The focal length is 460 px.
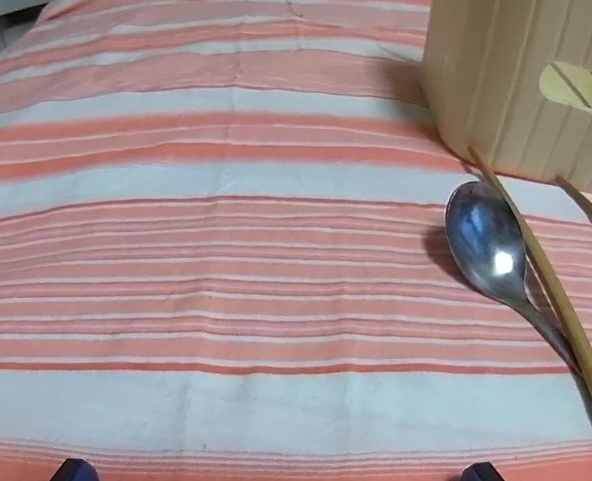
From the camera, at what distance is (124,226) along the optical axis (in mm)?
173

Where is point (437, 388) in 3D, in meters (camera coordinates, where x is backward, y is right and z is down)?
(-0.125, 0.042, 0.041)

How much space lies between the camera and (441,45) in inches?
9.30

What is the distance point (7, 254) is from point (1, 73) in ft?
0.92

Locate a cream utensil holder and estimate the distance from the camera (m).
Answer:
(567, 61), 0.172 m

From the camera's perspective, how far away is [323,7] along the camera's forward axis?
0.44 meters

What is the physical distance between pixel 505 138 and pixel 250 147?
12.1 cm

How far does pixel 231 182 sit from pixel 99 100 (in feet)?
0.42

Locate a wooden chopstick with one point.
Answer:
[581, 360]

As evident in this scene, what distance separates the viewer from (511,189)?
0.20 m

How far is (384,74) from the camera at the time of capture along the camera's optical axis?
29.9 centimetres

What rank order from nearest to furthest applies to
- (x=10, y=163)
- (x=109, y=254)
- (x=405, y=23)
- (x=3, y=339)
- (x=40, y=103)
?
1. (x=3, y=339)
2. (x=109, y=254)
3. (x=10, y=163)
4. (x=40, y=103)
5. (x=405, y=23)

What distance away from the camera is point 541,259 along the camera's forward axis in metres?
0.16

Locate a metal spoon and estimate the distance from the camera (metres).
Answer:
(498, 257), 0.149 metres

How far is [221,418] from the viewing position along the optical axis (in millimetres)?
115

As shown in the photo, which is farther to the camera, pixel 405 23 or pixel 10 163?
pixel 405 23

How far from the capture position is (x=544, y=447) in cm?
11.1

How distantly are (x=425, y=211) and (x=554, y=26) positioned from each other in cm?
10.5

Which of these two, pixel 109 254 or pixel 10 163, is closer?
pixel 109 254

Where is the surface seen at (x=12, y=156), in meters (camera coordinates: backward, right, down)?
(-0.216, -0.150, -0.053)
